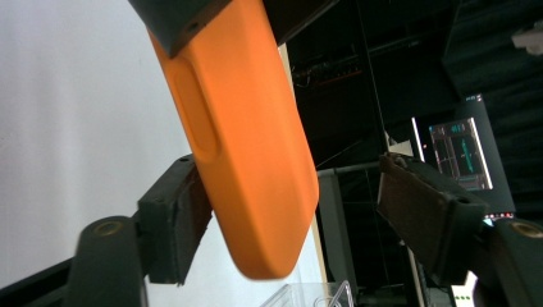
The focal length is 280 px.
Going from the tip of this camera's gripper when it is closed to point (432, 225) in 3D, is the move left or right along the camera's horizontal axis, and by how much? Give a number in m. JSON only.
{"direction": "right", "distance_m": 0.042}

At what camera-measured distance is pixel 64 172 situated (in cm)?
14.8

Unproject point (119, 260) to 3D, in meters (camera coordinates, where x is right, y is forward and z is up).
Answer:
(-0.036, 0.066, -0.026)

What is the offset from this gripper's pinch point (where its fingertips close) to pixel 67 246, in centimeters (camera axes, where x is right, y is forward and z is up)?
(-11.4, 3.0, -4.2)

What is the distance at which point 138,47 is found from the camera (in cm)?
21.0

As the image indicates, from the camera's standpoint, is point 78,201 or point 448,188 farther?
point 78,201

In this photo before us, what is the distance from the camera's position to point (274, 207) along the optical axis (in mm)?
62

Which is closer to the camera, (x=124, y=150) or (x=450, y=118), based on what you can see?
(x=124, y=150)

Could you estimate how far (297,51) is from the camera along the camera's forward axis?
1556 millimetres

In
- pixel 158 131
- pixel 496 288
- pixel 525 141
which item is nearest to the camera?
pixel 496 288

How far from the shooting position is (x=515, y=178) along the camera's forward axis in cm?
162.4

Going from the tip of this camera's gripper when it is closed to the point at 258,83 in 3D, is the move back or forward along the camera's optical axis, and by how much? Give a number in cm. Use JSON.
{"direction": "back", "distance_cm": 4.2}

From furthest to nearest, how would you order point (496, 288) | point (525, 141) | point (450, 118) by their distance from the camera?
point (525, 141), point (450, 118), point (496, 288)

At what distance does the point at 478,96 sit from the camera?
4.637 feet

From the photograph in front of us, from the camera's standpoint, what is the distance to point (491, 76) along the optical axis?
1703 millimetres

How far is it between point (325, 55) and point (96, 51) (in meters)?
1.833

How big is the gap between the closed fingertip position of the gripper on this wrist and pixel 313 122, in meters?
1.785

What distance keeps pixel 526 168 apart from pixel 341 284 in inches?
75.86

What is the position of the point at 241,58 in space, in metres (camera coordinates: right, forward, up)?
(-0.007, 0.066, 0.022)

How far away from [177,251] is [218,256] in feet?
0.557

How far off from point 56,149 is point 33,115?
0.019m

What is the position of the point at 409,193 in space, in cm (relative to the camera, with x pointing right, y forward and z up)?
(5.0, 10.0, -1.5)

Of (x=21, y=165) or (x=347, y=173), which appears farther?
(x=347, y=173)

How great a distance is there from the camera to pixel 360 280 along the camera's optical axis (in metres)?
1.771

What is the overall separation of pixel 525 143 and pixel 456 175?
0.597 meters

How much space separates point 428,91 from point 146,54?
166.2 cm

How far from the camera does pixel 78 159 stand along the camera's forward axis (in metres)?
0.155
